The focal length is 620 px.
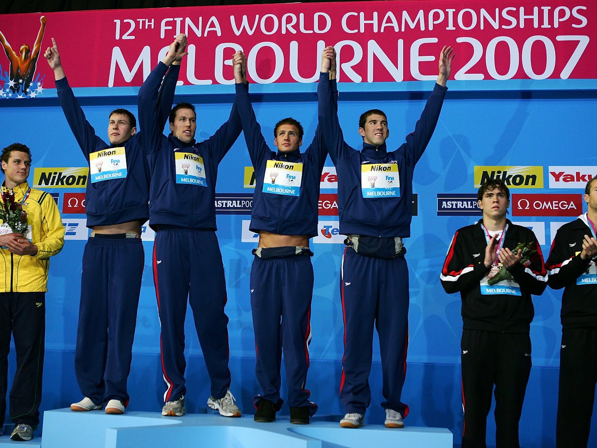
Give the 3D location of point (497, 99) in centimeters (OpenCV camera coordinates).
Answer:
(159, -99, 497)

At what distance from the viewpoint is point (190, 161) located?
3.91 meters

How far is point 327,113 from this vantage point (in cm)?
383

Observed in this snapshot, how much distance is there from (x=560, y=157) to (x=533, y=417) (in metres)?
1.99

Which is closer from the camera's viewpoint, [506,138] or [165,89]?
[165,89]

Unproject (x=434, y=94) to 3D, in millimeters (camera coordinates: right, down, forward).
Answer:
(849, -808, 3881)

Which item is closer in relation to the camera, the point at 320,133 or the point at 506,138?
the point at 320,133

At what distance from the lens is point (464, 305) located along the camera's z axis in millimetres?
3576

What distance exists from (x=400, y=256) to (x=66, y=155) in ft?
10.6

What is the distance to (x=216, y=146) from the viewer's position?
162 inches

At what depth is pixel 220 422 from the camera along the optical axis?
11.3 ft

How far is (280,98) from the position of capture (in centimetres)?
517

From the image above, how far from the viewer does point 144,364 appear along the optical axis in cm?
508

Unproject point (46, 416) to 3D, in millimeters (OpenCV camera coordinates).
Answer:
(-1446, 1099, 3591)

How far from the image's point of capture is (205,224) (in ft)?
12.7

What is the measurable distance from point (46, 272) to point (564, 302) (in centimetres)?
329

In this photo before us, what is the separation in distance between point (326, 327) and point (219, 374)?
139cm

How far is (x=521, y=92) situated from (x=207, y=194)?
105 inches

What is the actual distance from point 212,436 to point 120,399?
0.68 metres

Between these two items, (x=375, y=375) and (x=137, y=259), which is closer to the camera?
(x=137, y=259)

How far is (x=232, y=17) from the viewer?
17.3ft
